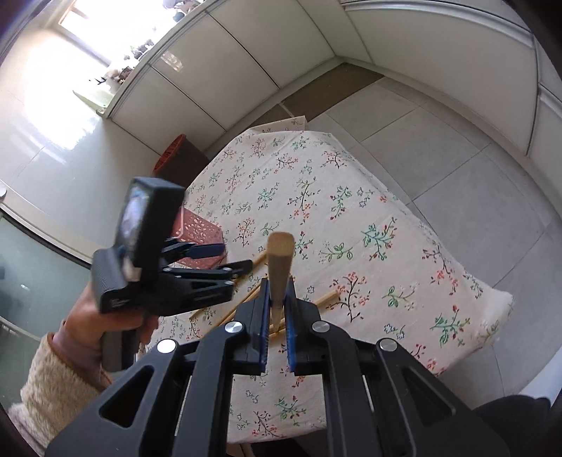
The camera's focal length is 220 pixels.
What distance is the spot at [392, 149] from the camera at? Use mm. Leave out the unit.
564
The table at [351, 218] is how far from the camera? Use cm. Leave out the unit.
26.5
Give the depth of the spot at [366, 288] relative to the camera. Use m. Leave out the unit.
0.217
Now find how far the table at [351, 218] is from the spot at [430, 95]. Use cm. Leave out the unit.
71.5
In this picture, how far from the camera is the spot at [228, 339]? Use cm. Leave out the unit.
7.2
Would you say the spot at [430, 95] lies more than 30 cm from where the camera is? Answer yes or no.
Yes.
